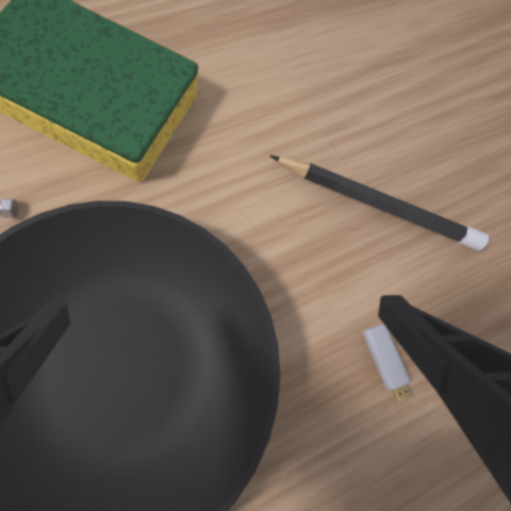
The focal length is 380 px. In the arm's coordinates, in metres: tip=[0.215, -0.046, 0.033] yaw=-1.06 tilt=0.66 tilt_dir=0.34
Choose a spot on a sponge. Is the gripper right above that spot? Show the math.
Sponge: at (81, 81)
Where the gripper would land if it went straight down: (201, 335)
Error right in the image ≈ -0.063 m
Error up in the image ≈ 0.131 m
Image right, in the arm's axes = (cos(yaw), sin(yaw)) = (cos(-1.06), sin(-1.06)) = (0.489, -0.872)
Image up, in the arm's axes = (-sin(yaw), cos(yaw)) = (0.872, 0.489)
Move = error right × image right + error up × image up = -0.063 × (0.489, -0.872) + 0.131 × (0.872, 0.489) = (0.083, 0.119) m
Target = tip + move = (0.215, -0.046) + (0.083, 0.119) = (0.298, 0.073) m
Length of the move = √(0.083² + 0.119²) = 0.145 m
Lined up (within 0.02 m)? 0.145 ≥ 0.02, so no
